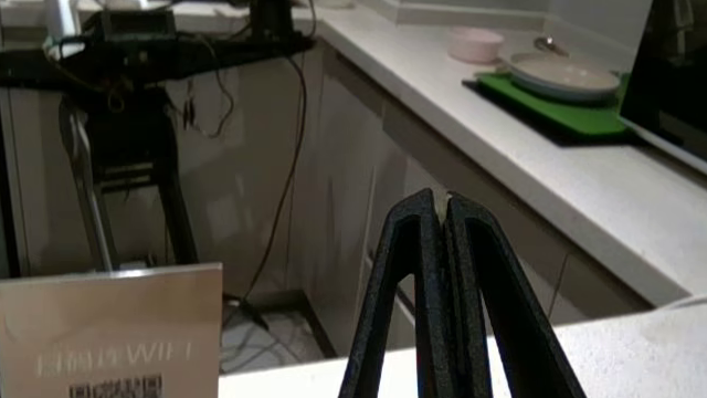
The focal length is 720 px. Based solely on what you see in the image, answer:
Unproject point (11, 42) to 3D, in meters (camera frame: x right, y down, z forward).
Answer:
(-0.688, -0.313, 1.507)

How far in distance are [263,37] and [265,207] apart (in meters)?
0.53

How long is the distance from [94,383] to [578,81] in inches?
39.99

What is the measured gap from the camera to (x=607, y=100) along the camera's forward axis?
4.005 feet

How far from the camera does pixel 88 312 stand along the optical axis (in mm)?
329

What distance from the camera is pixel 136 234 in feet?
5.04

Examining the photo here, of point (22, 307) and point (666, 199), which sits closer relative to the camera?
point (22, 307)

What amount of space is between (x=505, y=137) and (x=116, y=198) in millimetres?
819

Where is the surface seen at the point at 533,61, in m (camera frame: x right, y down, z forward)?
(0.317, -0.238, 1.275)

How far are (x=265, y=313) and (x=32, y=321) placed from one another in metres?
1.66

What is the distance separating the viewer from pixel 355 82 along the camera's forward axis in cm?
152.5

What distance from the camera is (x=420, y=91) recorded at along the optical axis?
122.3 centimetres

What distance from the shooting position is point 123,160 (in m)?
1.30

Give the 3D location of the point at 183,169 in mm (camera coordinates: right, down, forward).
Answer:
(-402, -66, 1754)

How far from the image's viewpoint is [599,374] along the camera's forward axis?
557 mm

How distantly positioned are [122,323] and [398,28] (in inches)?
55.08

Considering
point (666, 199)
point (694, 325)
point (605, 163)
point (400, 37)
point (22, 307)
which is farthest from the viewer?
point (400, 37)

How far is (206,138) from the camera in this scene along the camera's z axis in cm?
173.1

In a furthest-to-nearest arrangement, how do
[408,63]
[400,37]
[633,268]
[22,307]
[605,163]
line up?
[400,37] > [408,63] > [605,163] > [633,268] > [22,307]

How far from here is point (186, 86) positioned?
60.42 inches

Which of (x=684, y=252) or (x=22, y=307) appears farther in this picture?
(x=684, y=252)

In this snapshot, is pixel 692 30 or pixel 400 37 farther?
pixel 400 37

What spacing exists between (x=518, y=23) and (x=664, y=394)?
1353mm
